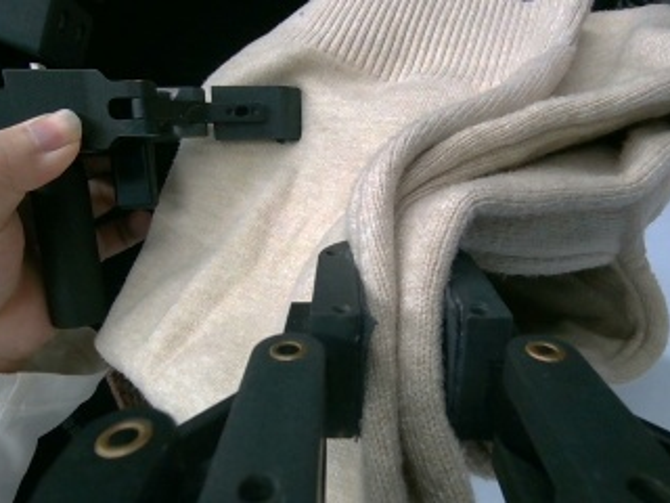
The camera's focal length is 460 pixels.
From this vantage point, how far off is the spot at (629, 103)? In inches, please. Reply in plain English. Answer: The range from the camera to the spot at (629, 103) is 4.3 inches.
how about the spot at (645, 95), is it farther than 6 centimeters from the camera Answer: yes
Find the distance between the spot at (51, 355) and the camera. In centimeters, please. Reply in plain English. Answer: The spot at (51, 355) has a depth from the camera of 22.8 centimeters.
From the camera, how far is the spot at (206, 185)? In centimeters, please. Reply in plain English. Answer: In this image, the depth of the spot at (206, 185) is roughly 22.2 centimeters.
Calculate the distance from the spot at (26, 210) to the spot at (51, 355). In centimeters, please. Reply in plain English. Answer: Between the spot at (26, 210) and the spot at (51, 355), the distance is 7.2 centimeters.
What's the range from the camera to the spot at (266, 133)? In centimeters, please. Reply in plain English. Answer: The camera sees the spot at (266, 133) at a depth of 20.4 centimeters.
